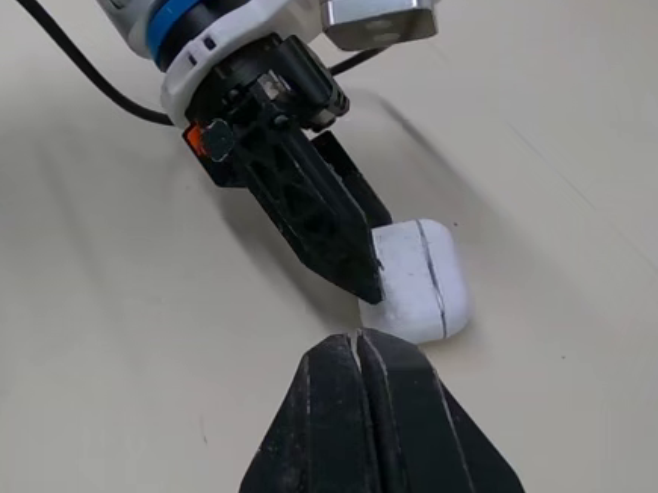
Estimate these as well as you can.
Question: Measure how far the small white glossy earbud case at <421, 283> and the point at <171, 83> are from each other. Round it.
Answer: 13 cm.

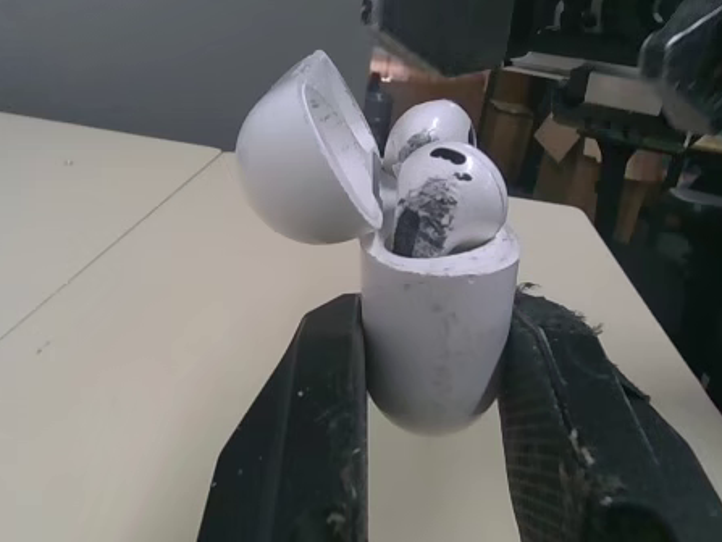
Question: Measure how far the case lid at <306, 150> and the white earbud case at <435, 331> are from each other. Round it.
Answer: 3 cm.

